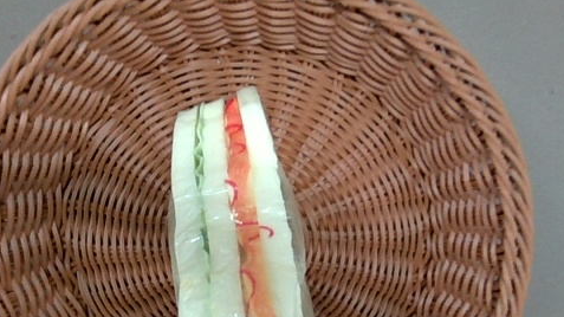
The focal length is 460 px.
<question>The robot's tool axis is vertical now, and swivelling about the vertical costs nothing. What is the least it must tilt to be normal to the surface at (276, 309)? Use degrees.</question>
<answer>37</answer>
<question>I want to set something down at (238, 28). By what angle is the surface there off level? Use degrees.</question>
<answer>64</answer>
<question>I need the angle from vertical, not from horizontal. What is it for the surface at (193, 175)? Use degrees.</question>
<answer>48</answer>
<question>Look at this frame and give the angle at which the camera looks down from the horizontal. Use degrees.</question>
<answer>86</answer>
